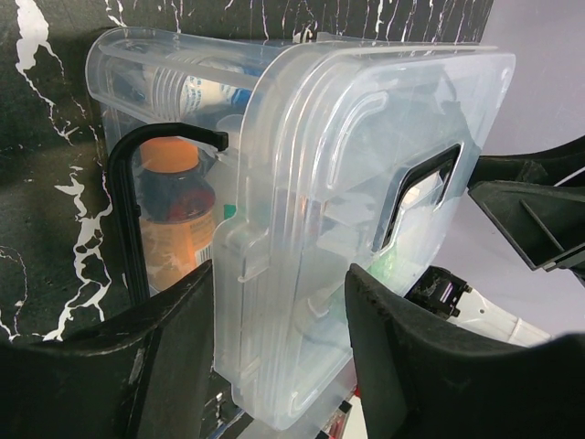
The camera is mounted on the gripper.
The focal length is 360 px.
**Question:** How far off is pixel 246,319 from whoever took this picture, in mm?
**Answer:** ~123 millimeters

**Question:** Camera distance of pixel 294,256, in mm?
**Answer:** ~110 millimeters

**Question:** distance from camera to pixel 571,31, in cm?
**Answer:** ~59.2 centimeters

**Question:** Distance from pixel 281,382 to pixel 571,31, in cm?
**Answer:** ~75.9 centimeters

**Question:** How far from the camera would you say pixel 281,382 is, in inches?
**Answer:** ~5.6 inches

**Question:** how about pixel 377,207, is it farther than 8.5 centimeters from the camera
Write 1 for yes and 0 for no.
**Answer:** 1

